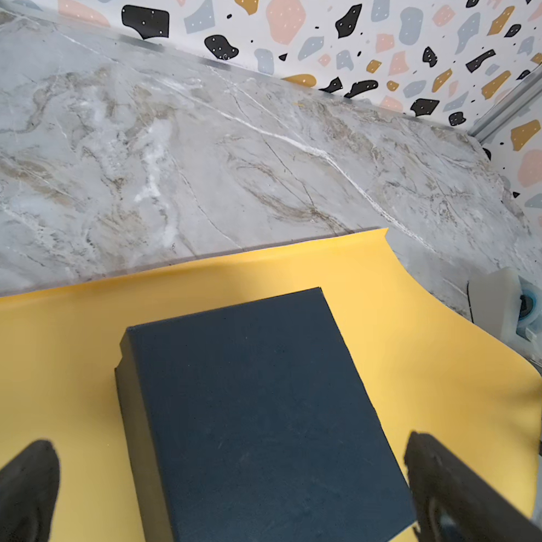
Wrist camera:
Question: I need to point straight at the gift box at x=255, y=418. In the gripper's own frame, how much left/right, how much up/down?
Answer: Right: 1.0cm, down: 6.5cm.

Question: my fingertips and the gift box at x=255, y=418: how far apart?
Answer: Approximately 9.3cm.

